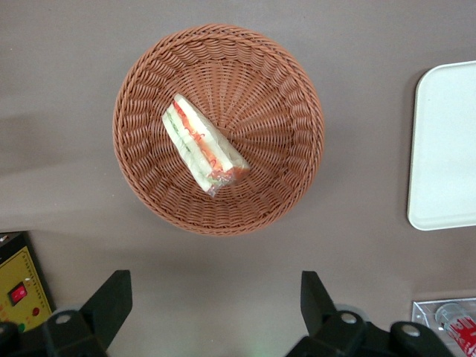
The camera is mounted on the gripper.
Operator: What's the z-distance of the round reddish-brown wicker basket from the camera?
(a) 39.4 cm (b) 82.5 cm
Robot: (a)
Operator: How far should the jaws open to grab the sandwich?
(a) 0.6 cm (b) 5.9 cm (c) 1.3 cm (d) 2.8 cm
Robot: (b)
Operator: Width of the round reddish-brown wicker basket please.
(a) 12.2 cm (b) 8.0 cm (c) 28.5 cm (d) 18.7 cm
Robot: (c)
